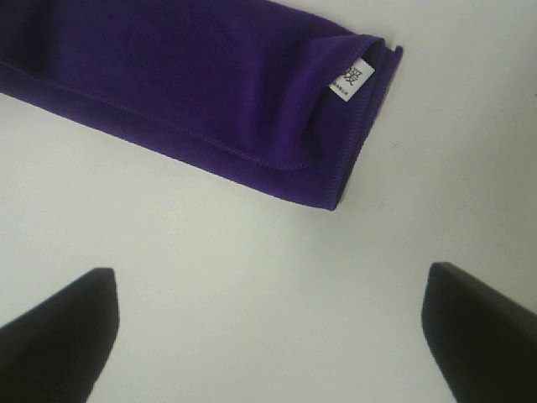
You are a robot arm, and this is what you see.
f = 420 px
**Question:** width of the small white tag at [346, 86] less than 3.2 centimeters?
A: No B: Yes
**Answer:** B

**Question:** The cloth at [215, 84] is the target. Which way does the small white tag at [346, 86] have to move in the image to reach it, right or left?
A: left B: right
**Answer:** A

